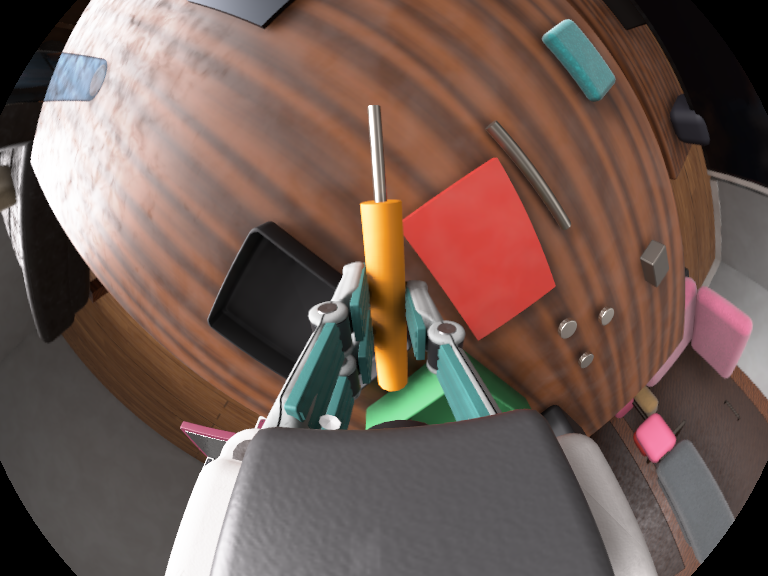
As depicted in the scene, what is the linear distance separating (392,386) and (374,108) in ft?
0.511

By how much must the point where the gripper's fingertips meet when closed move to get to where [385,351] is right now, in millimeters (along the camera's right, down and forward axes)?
(-1, 24, 10)

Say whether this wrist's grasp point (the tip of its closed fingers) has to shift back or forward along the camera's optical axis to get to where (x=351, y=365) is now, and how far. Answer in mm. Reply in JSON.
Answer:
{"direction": "back", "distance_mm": 31}

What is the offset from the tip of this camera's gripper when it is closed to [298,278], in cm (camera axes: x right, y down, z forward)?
(-8.5, -2.2, 10.5)

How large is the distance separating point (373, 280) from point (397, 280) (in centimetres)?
1.2

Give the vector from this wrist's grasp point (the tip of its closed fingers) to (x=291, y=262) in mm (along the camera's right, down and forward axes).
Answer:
(-90, -37, 98)

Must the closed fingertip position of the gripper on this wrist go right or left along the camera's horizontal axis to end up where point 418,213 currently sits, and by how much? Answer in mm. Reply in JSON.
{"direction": "right", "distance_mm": 27}

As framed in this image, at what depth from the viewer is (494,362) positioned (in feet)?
0.971

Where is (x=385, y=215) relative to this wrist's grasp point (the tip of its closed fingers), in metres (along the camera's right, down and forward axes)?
(-0.002, -0.045, -0.023)

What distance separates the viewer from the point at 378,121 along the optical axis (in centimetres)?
9.7

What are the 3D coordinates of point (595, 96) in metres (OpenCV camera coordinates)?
(0.218, -0.198, 0.141)

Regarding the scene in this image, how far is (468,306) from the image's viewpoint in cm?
24.8

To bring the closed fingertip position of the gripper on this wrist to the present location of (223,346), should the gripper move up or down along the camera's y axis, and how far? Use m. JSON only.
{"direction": "down", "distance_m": 0.064}

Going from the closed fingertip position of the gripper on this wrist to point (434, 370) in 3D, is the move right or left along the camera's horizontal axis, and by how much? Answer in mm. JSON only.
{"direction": "right", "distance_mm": 19}

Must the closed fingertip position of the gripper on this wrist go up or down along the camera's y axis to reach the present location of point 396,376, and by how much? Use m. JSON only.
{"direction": "down", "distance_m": 0.042}

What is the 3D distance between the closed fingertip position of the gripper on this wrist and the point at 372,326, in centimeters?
1.6

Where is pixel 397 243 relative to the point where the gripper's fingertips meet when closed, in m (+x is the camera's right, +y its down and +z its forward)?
(0.004, -0.033, -0.015)

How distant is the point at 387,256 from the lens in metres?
0.118

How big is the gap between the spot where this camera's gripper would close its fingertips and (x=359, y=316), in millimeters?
36
